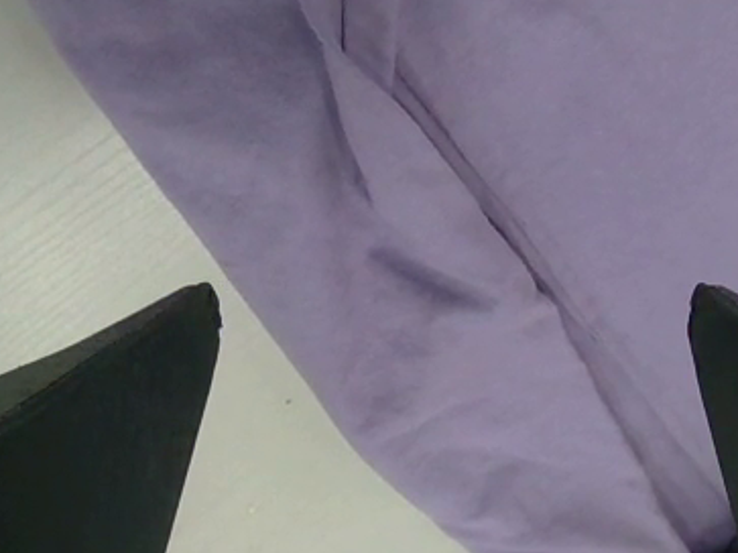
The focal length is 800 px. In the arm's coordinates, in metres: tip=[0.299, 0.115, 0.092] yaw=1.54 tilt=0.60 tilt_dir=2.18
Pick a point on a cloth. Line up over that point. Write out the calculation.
Cloth: pixel (462, 11)
Going straight down, the gripper lands at: (323, 157)
Error right in the image ≈ 0.043 m
Error up in the image ≈ 0.030 m
Image right, in the arm's axes = (cos(yaw), sin(yaw)) = (cos(1.54), sin(1.54)) = (0.031, 1.000)
Image up, in the arm's axes = (-sin(yaw), cos(yaw)) = (-1.000, 0.031)
Move = error right × image right + error up × image up = 0.043 × (0.031, 1.000) + 0.030 × (-1.000, 0.031) = (-0.029, 0.044) m
Target = tip + move = (0.299, 0.115) + (-0.029, 0.044) = (0.270, 0.159) m
Length of the move = √((-0.029)² + 0.044²) = 0.053 m
Lined up before the move (within 0.02 m)? 0.053 ≥ 0.02, so no
